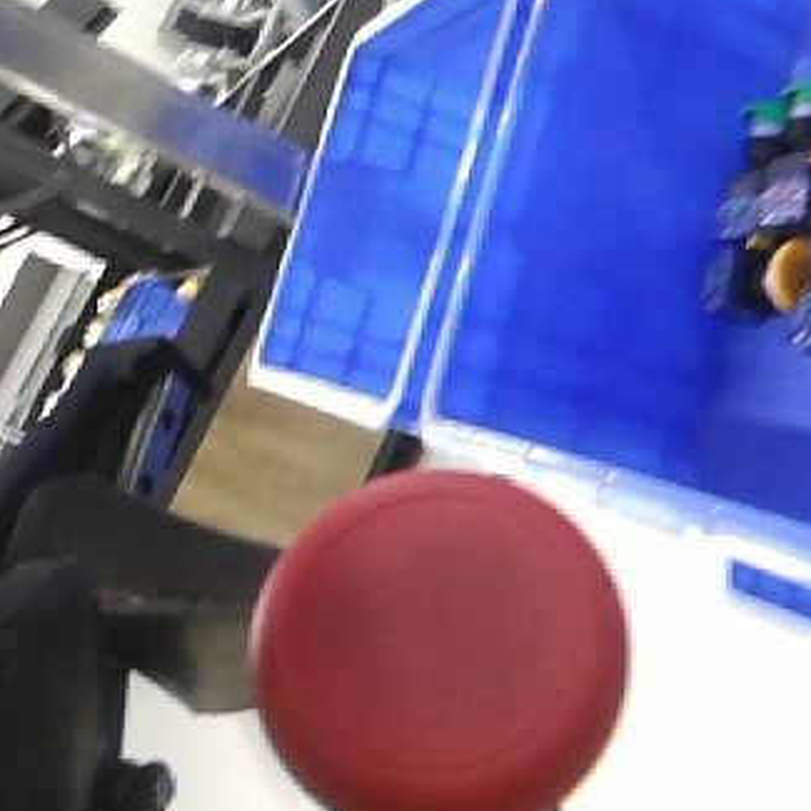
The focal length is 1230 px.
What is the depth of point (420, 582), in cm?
12.3
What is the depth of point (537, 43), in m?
0.641
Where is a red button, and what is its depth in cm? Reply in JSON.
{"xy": [440, 627], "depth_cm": 12.0}
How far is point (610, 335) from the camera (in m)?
0.653
